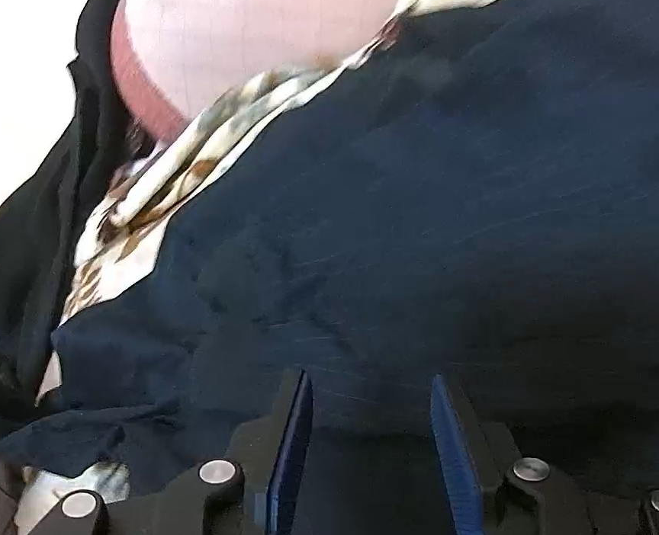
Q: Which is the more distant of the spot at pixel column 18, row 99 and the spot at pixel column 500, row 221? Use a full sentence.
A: Between the spot at pixel column 18, row 99 and the spot at pixel column 500, row 221, the greater distance from the camera belongs to the spot at pixel column 18, row 99.
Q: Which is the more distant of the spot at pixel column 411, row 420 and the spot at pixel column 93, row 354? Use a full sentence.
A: Between the spot at pixel column 411, row 420 and the spot at pixel column 93, row 354, the greater distance from the camera belongs to the spot at pixel column 93, row 354.
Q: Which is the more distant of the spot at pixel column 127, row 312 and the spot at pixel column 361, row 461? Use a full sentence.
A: Between the spot at pixel column 127, row 312 and the spot at pixel column 361, row 461, the greater distance from the camera belongs to the spot at pixel column 127, row 312.
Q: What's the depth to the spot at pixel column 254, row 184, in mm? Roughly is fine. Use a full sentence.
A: Looking through the camera, the spot at pixel column 254, row 184 is about 280 mm away.
